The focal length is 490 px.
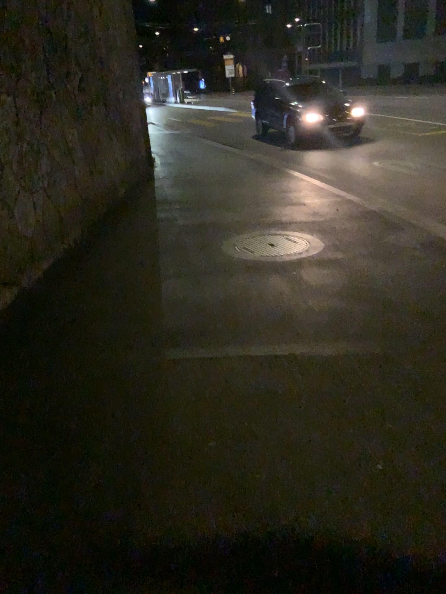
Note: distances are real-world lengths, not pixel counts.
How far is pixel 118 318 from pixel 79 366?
2.22 feet

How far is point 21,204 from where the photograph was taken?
4047 millimetres

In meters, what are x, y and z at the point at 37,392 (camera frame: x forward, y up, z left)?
(2.62, -0.54, 0.98)

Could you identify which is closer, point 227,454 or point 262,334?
point 227,454

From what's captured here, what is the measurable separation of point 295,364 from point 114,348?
1.11 metres

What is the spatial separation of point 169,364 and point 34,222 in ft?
7.28

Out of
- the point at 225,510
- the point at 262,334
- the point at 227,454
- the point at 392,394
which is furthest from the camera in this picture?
the point at 262,334

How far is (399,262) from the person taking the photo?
4207 millimetres

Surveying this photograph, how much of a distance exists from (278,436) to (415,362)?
1.00 m

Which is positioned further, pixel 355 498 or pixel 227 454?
pixel 227 454

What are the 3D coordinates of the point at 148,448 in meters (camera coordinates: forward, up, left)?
(2.17, -0.69, 0.32)

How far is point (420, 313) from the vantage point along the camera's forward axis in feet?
10.8

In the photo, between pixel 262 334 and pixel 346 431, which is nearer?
pixel 346 431

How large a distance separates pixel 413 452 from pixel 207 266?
8.54 ft

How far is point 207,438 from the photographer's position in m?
2.21

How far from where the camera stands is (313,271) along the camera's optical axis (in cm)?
410

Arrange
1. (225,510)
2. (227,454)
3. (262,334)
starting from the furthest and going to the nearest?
1. (262,334)
2. (227,454)
3. (225,510)

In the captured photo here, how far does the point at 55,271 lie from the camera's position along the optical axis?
4.47 m

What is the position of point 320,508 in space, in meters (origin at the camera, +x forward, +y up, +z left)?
(1.81, -0.80, -0.36)

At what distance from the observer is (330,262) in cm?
430

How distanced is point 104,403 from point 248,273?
196 centimetres

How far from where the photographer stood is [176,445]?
2.17m

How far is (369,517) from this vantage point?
177 cm
